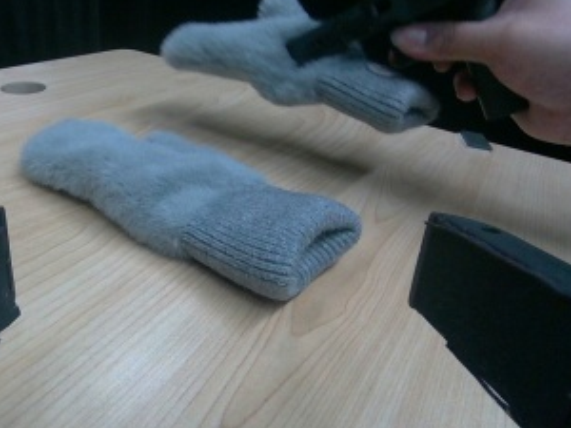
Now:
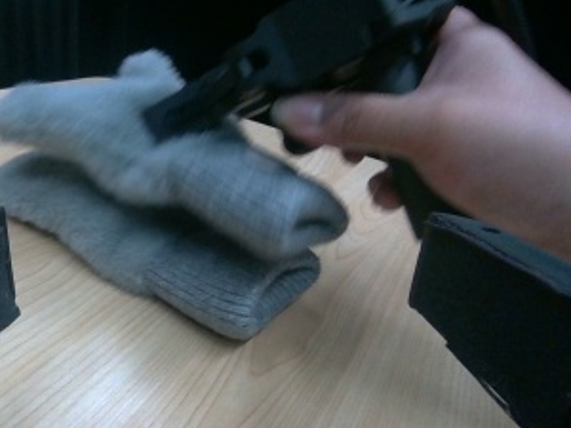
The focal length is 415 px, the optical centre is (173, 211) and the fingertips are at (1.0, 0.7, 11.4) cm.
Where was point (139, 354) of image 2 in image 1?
[176, 318]
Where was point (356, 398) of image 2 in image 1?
[402, 357]
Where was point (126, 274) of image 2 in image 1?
[162, 238]
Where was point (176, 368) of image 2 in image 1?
[214, 329]
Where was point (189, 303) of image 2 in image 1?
[227, 264]
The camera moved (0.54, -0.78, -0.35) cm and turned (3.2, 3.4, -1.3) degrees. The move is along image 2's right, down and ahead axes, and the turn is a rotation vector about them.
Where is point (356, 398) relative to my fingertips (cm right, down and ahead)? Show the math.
In image 1: (402, 357)
Lens distortion: small
With the camera's turn undone = (402, 357) rotated by (-3.2, -3.4, 1.3) degrees = (372, 384)
Shift in x = 372 − 356 = 16 px
Pixels from centre = 372 − 173 = 199 px
Depth = (focal length × move right − pixels from centre × move ahead) ÷ shift = (415 × 0.54 − 199 × (-0.35)) ÷ 16 = (224.1 − (-69.65)) ÷ 16 = 293.75 ÷ 16 = 18.4 cm
Right of the camera = (x − centre x) × depth ÷ focal length = (356 − 173) × 18.4 ÷ 415 = 8.1 cm
Down from the camera = (y − centre y) × depth ÷ focal length = (398 − 211) × 18.4 ÷ 415 = 8.3 cm
Offset = (right, down, depth) − fingertips = (8.1, 8.3, 18.4) − (1.0, 0.7, 11.4) = (7.1, 7.6, 7.0) cm
Is that point where the fingertips would close? no
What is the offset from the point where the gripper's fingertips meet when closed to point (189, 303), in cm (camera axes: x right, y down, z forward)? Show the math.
In image 1: (227, 264)
Lens distortion: small
With the camera's turn undone = (227, 264) rotated by (-3.2, -3.4, 1.3) degrees = (201, 288)
Shift in y = 288 − 303 = -15 px
Pixels from centre = 288 − 211 = 77 px
Depth = (focal length × move down − pixels from centre × move ahead) ÷ shift = (415 × (-0.78) − 77 × (-0.35)) ÷ (-15) = (-323.7 − (-26.95)) ÷ (-15) = -296.75 ÷ (-15) = 19.8 cm
Right of the camera = (x − centre x) × depth ÷ focal length = (189 − 173) × 19.8 ÷ 415 = 0.8 cm
Down from the camera = (y − centre y) × depth ÷ focal length = (303 − 211) × 19.8 ÷ 415 = 4.4 cm
Offset = (right, down, depth) − fingertips = (0.8, 4.4, 19.8) − (1.0, 0.7, 11.4) = (-0.2, 3.7, 8.4) cm
Is that point where the fingertips would close? no
